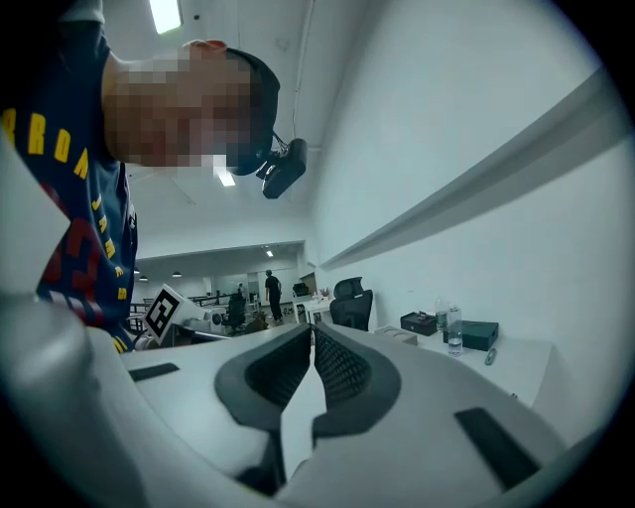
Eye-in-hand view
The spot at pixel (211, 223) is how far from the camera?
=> 316.0 centimeters
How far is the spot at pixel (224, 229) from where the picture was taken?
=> 321.1 centimeters
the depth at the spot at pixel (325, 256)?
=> 259.3 centimeters
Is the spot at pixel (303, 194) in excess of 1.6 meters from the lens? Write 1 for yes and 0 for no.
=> 1
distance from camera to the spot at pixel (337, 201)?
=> 178.6 centimeters
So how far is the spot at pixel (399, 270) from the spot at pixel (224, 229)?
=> 360.5 centimeters
